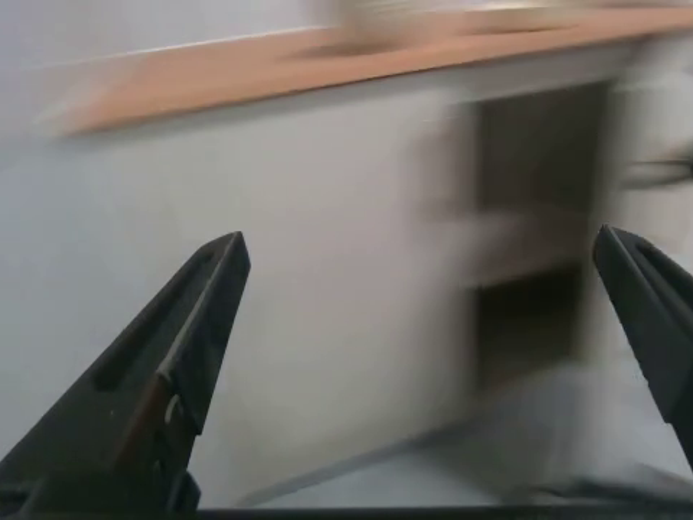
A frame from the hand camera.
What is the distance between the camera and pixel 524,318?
Approx. 29.8 inches.
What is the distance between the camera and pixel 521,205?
Approx. 24.7 inches.
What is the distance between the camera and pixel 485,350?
Approx. 30.3 inches.
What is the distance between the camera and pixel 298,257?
Approx. 22.6 inches.
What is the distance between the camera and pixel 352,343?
Approx. 26.4 inches.
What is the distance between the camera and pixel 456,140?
Approx. 21.6 inches.
